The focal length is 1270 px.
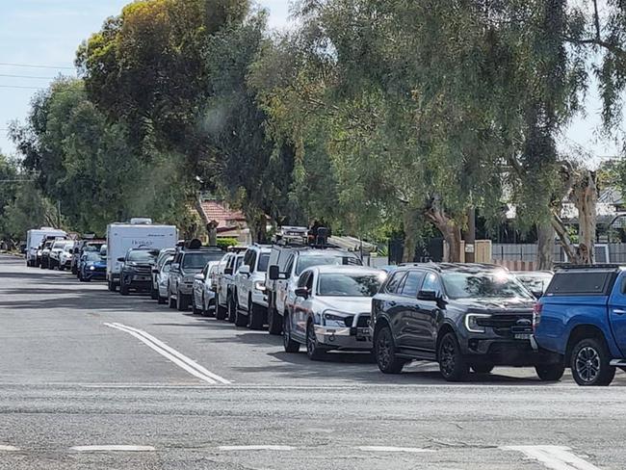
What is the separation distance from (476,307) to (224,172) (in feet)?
97.0

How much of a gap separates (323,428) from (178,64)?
41682 mm

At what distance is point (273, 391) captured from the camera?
14391 millimetres

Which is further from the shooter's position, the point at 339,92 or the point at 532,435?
the point at 339,92

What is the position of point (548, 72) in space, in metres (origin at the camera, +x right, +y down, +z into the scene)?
(4.14, -2.86, 22.39)

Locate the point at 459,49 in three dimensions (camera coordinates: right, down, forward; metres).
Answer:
(2.64, -3.33, 22.86)

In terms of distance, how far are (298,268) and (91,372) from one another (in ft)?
24.2

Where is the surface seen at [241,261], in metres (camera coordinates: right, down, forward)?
(-1.82, 0.67, 32.25)

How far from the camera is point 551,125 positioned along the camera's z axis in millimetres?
24031

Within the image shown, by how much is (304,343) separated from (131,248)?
29.0m

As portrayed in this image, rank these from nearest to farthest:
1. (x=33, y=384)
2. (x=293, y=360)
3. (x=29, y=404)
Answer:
(x=29, y=404) → (x=33, y=384) → (x=293, y=360)

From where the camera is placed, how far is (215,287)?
113 feet

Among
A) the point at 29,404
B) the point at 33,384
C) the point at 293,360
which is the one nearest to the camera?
the point at 29,404

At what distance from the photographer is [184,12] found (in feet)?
173

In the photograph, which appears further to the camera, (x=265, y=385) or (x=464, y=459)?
(x=265, y=385)

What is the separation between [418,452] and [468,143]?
47.0 ft

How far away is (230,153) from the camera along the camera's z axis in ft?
153

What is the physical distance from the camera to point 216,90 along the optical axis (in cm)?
4684

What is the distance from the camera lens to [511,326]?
18750 mm

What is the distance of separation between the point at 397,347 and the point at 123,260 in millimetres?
31186

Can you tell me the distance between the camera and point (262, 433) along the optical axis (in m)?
10.8

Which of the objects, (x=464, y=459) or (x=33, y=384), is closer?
(x=464, y=459)

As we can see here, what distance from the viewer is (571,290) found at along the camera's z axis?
18156 millimetres
